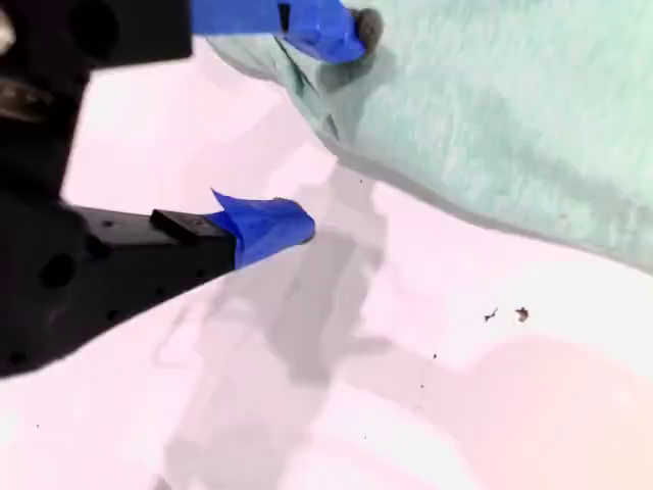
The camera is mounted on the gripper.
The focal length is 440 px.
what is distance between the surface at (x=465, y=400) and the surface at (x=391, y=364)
0.024 metres

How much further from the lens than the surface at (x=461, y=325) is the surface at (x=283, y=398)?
0.027 metres

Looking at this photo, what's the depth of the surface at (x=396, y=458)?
0.133 metres

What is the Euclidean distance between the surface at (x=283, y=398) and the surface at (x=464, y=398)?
0.065 metres

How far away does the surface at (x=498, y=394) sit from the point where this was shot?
0.122 metres

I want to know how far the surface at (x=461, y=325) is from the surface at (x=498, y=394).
0.022 metres

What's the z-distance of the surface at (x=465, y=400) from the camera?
0.126 metres

